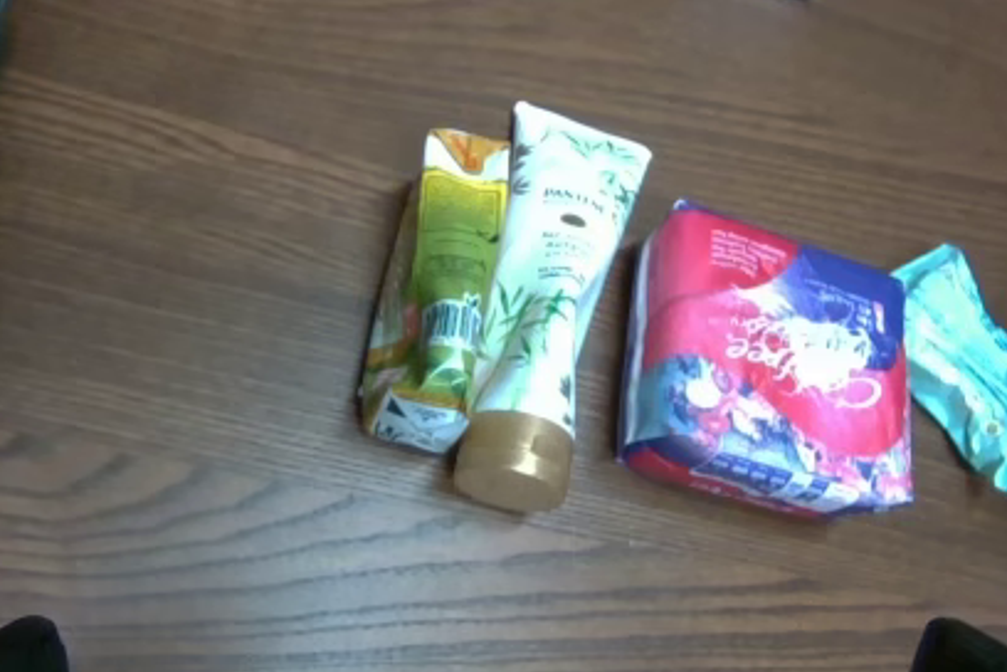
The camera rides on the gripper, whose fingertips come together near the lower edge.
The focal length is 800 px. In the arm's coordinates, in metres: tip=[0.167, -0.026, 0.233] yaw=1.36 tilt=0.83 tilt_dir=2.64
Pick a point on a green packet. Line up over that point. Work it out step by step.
Green packet: at (425, 342)
Where the gripper would land: (288, 655)
Gap right in the picture ~ 0.038 m
Gap up in the picture ~ 0.114 m
Picture right, in the arm's axes = (cos(yaw), sin(yaw)) = (cos(1.36), sin(1.36)) = (0.209, 0.978)
Picture up, in the arm's axes = (-sin(yaw), cos(yaw)) = (-0.978, 0.209)
Move = gap right * picture right + gap up * picture up = 0.038 * (0.209, 0.978) + 0.114 * (-0.978, 0.209) = (-0.104, 0.061) m
Target = tip + move = (0.167, -0.026) + (-0.104, 0.061) = (0.063, 0.035) m
Length of the move = sqrt((-0.104)**2 + 0.061**2) = 0.121 m
Already lined up (within 0.02 m)? 0.121 >= 0.02, so no
